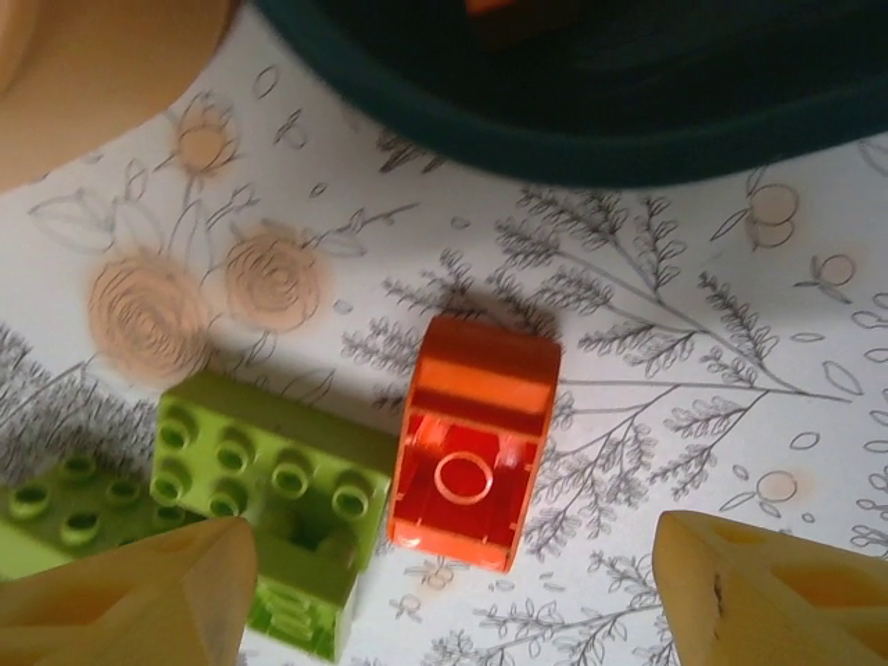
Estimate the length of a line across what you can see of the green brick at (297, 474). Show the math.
Real span: about 6.1 cm
Edge pixels: (158, 428), (385, 503)
Span in the image = sqrt((385 - 158)^2 + (503 - 428)^2) = 239 px
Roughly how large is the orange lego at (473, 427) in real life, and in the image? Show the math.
Real span: about 5.6 cm
Edge pixels: (442, 554), (499, 329)
Span in the image = sqrt((499 - 442)^2 + (554 - 329)^2) = 232 px
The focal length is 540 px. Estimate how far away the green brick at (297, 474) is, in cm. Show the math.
Depth = focal length * real span / span in the image = 540 * 6.1 / 239 = 13.8 cm
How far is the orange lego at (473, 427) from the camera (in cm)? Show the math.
Depth = focal length * real span / span in the image = 540 * 5.6 / 232 = 13.0 cm
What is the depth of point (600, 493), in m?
0.143
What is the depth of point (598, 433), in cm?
13.8
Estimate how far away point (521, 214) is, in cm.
12.6
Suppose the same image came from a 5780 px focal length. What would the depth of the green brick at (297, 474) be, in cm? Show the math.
Depth = focal length * real span / span in the image = 5780 * 6.1 / 239 = 147.5 cm
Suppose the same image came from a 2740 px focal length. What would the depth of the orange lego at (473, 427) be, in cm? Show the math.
Depth = focal length * real span / span in the image = 2740 * 5.6 / 232 = 66.1 cm
